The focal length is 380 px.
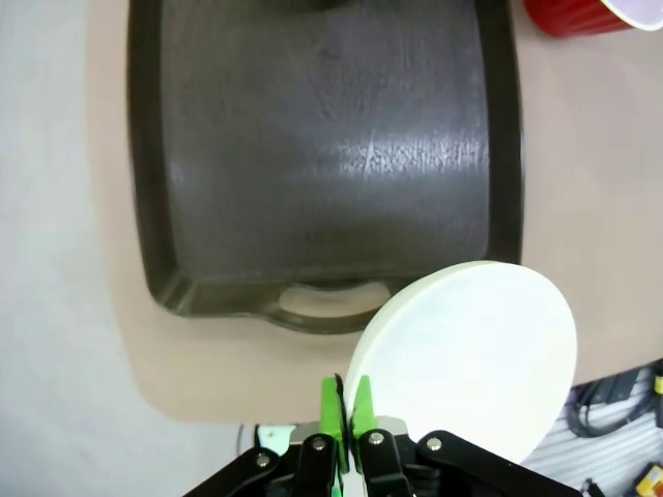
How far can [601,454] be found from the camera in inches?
20.90

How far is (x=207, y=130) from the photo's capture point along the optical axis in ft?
0.856

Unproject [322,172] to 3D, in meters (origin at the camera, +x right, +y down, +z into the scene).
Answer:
(-0.006, -0.059, 0.268)

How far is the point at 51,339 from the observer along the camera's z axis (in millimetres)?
1212

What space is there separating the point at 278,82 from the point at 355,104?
2.31 inches

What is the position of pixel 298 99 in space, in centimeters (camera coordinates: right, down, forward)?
(-2.3, -11.1, 25.5)

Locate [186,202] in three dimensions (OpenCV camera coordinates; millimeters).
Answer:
(-111, -40, 275)

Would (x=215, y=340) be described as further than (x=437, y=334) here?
Yes

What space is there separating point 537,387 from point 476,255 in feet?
0.504

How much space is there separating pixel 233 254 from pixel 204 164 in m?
0.073

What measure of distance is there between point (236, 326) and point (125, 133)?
0.607 ft

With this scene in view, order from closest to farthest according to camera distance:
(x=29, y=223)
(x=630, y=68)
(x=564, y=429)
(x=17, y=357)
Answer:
(x=630, y=68), (x=564, y=429), (x=29, y=223), (x=17, y=357)

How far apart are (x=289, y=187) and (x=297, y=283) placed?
74 mm

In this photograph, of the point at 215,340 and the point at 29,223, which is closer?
the point at 215,340

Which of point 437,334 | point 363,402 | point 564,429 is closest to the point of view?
point 363,402

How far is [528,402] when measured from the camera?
0.145 m

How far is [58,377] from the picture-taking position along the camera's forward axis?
125.9 centimetres

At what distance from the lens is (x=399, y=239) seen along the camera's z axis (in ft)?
0.921

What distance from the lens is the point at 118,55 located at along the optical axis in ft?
0.805

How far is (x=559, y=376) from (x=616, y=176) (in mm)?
238

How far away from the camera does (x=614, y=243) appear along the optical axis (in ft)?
0.927

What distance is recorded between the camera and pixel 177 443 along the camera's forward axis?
1.315m
